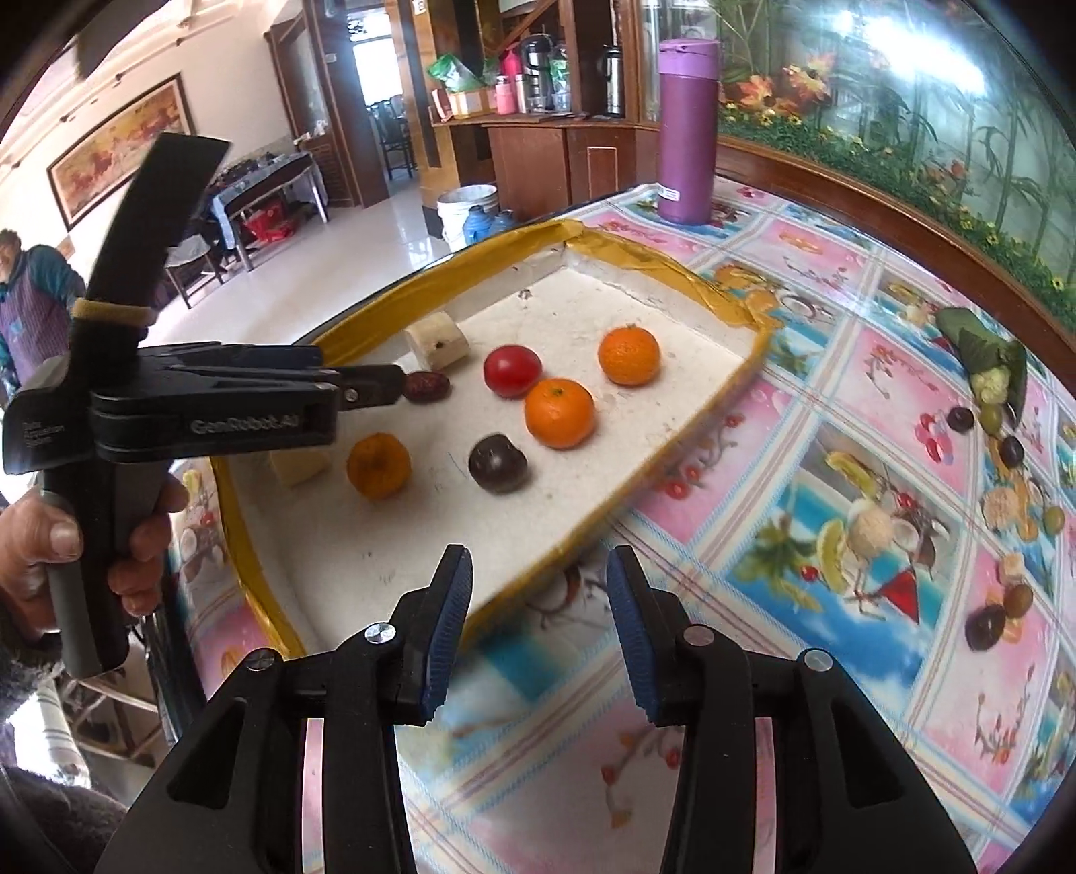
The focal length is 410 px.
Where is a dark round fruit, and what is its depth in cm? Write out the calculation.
Position in the image: (498, 465)
Edges: (476, 444), (518, 487)
Size in pixels = √((518 - 476)² + (487 - 444)²) = 60 px
Physical size ≈ 2.8 cm
Depth = focal length × physical size / size in pixels = 410 × 2.8 / 60 = 19.1 cm
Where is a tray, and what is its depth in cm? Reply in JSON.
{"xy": [327, 559], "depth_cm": 18.1}
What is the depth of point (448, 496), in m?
0.20
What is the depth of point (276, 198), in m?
2.90
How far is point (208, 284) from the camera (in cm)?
259.5
